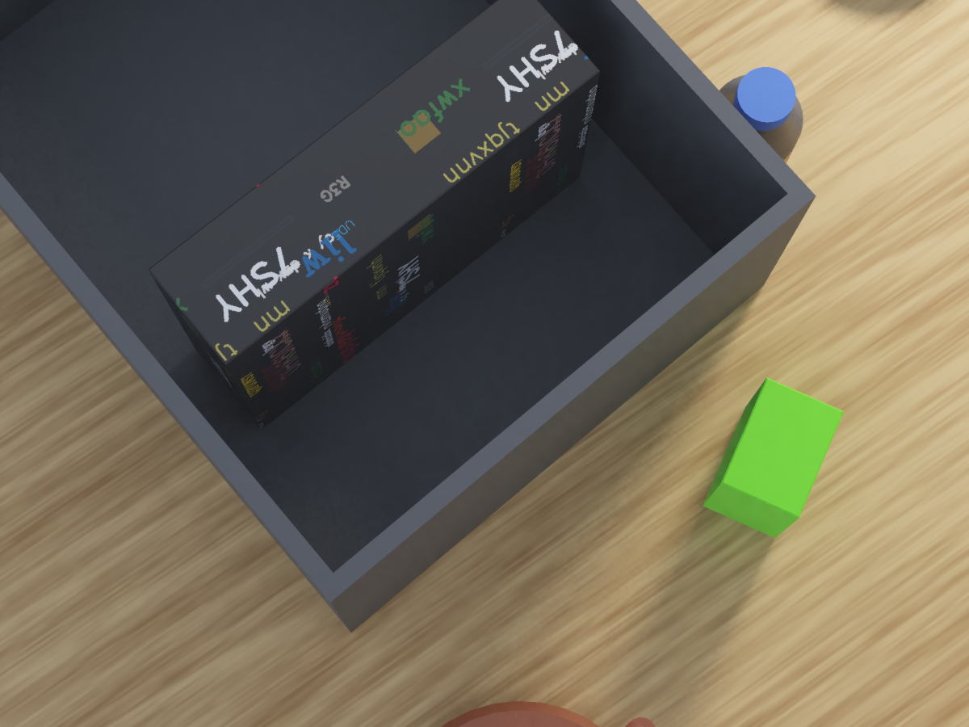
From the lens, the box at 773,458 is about 1.004 metres away.
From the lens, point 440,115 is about 0.946 metres away.
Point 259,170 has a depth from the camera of 1.115 metres.
